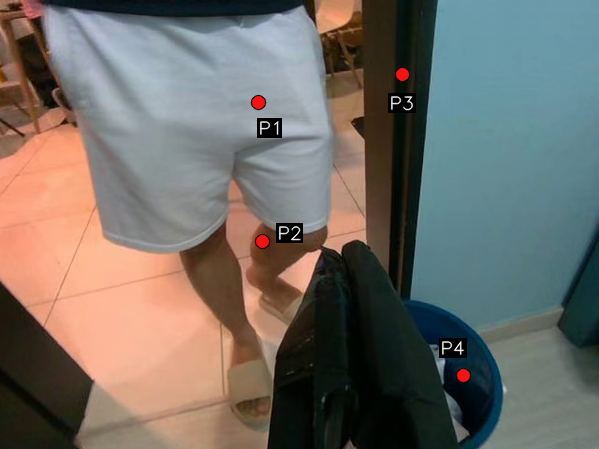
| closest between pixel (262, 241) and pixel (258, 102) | Pixel (258, 102). |
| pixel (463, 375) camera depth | 72 cm. |
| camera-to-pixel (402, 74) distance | 55 cm. |
